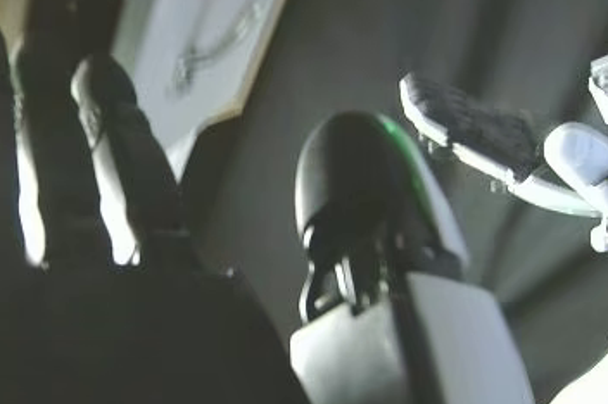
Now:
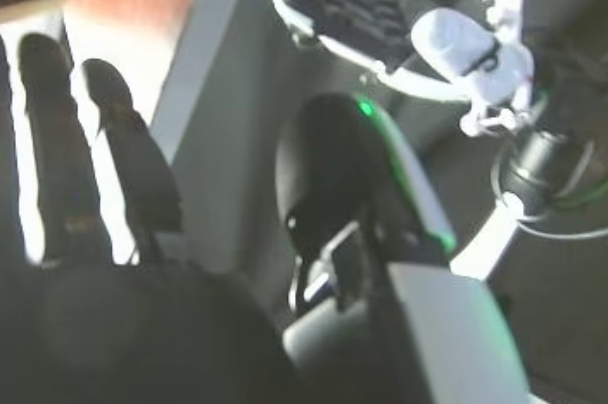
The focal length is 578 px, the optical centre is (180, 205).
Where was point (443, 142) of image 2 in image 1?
[569, 265]
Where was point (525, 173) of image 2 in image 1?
out of view
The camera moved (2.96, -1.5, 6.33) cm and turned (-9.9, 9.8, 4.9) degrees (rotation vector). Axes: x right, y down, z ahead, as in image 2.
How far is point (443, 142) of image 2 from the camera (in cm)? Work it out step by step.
In image 1: (569, 265)
Lens distortion: too large to triangulate
Depth by eye ≈ 99.6 cm
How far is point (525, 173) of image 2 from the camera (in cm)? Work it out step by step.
In image 1: out of view, so can't triangulate
Depth by eye ≈ 51.4 cm
